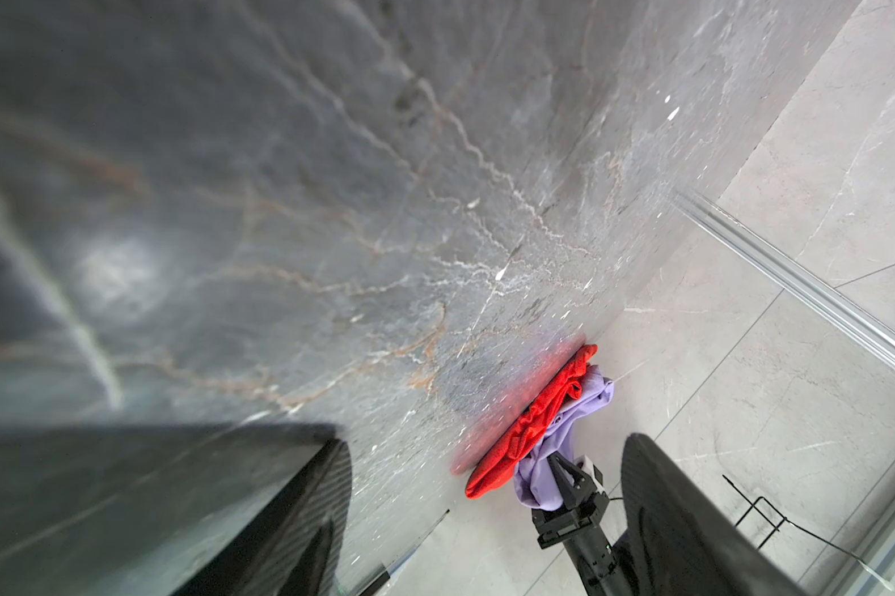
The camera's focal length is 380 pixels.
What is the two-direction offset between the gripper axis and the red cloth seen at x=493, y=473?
Shift 0.5 inches to the right and 14.4 inches down.
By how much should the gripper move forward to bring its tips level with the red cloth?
Around 9.7 inches forward.
